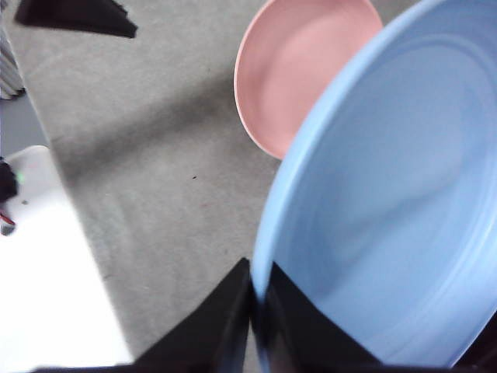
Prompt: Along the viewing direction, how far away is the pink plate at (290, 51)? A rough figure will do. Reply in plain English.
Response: About 40 cm.

